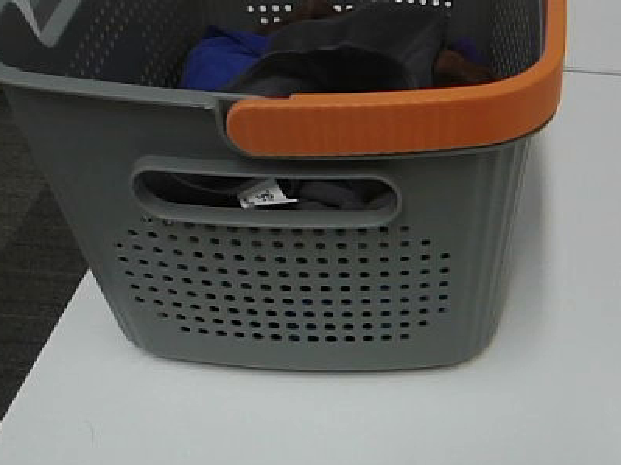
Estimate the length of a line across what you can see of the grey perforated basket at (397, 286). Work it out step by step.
True size ≈ 22.2 cm
Opposite edges: (43, 168), (515, 202)
Size in pixels = sqrt((515 - 43)^2 + (202 - 168)^2) = 473 px
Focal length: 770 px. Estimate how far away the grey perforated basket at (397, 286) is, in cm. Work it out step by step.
Depth = focal length * true size / size in pixels = 770 * 22.2 / 473 = 36.1 cm
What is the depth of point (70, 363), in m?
0.465
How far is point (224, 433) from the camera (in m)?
0.433
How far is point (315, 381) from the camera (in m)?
0.458
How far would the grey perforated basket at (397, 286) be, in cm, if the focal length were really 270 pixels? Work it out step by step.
Depth = focal length * true size / size in pixels = 270 * 22.2 / 473 = 12.7 cm
